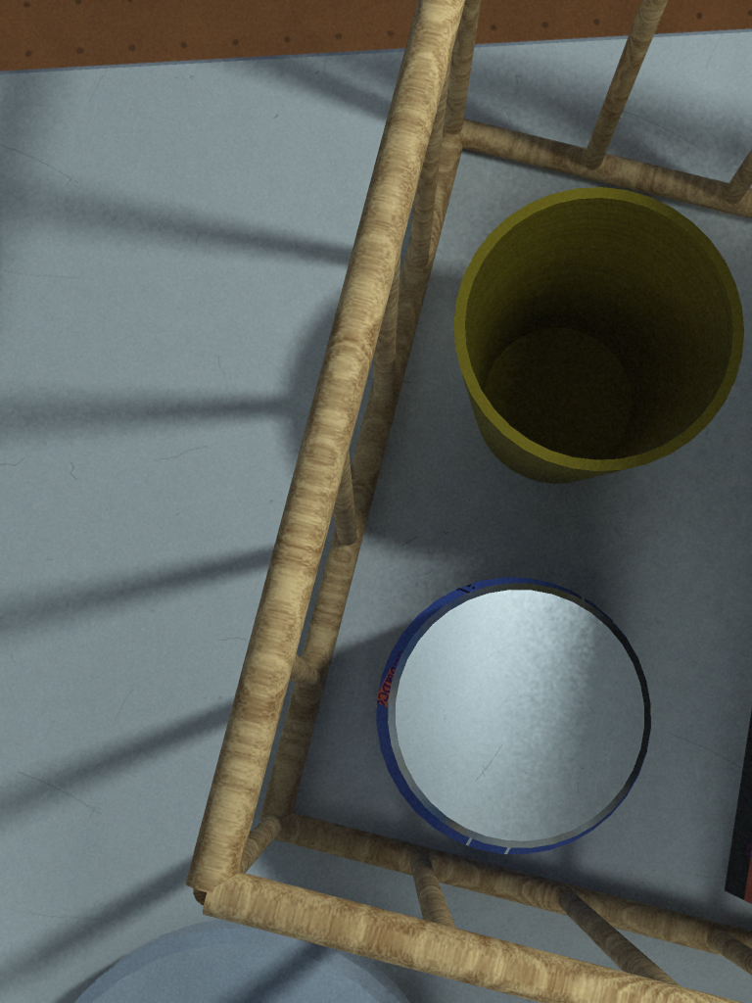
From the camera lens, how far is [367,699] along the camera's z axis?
540 millimetres

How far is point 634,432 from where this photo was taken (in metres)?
0.529

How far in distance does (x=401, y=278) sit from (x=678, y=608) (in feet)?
0.463

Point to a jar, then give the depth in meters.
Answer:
[513, 715], 0.445 meters

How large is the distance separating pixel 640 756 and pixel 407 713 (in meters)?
0.063

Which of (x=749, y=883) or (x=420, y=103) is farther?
(x=749, y=883)

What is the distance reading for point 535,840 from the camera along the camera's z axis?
44.1 cm

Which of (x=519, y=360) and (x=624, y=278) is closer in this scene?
(x=624, y=278)

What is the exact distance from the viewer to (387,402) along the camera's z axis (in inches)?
21.11

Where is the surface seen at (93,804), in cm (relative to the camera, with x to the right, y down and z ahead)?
(-9.1, 9.8, 53.6)

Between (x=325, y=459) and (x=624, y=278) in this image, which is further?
(x=624, y=278)

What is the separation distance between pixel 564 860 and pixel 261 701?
0.238m

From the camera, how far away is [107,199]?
562mm

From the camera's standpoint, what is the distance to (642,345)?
0.525 metres

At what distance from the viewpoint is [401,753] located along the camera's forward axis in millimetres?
444

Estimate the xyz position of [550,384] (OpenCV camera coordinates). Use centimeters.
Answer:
(5.8, -3.9, 54.9)

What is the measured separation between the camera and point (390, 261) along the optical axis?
0.336 meters

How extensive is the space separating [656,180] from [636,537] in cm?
11.8
